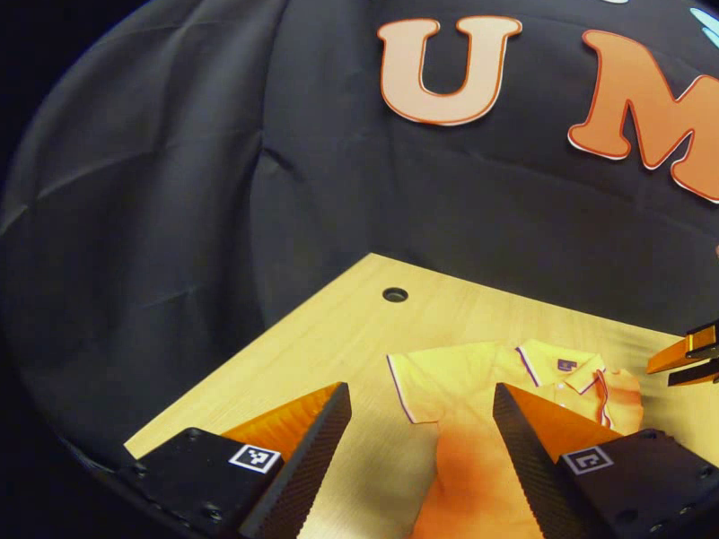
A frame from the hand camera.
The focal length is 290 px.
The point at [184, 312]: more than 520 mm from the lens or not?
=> yes
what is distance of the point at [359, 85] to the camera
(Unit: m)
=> 0.546
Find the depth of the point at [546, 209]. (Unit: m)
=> 0.470
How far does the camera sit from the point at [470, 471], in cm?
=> 23.6
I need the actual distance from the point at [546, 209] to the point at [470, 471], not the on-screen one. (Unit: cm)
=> 53.5
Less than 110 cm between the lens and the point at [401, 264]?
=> yes
